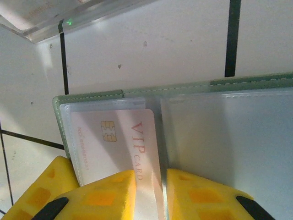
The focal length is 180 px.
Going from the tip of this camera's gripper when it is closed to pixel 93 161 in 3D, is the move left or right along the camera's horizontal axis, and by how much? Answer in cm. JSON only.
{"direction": "left", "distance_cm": 3.3}

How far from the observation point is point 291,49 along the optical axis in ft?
0.211

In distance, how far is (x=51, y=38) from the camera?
12.0cm

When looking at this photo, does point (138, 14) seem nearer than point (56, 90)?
Yes

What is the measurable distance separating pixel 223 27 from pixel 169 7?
0.086ft

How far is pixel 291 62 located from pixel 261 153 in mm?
34

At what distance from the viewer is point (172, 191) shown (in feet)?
0.239

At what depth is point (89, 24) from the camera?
0.103 meters

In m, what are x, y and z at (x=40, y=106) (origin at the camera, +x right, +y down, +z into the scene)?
(-0.081, -0.004, 0.138)

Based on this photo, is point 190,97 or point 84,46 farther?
point 84,46

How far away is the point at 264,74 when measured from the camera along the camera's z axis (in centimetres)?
6.9

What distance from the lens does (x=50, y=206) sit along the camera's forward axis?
0.195 feet

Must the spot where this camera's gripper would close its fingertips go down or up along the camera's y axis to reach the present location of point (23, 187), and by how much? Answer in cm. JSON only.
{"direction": "down", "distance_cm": 3.9}

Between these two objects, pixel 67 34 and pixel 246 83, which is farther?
pixel 67 34

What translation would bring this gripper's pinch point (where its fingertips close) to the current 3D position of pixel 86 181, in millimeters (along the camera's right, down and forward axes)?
(-39, 8, 17)

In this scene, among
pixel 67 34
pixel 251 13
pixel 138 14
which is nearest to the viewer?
pixel 251 13

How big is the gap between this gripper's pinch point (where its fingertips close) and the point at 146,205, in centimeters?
1.7

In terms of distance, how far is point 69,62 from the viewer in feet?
0.380

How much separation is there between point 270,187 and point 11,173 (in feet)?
0.714

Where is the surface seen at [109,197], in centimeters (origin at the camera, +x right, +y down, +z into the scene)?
(-1.3, 3.1, 6.4)

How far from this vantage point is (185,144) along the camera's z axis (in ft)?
0.270

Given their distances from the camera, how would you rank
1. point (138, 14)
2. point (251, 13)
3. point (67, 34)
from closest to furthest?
point (251, 13)
point (138, 14)
point (67, 34)

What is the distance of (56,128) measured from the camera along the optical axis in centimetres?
13.4

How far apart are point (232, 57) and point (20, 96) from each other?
0.523 ft

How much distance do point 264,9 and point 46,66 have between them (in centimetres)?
13.0

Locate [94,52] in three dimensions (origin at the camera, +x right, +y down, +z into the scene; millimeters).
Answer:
(-31, -34, 106)

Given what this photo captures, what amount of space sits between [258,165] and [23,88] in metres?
0.166
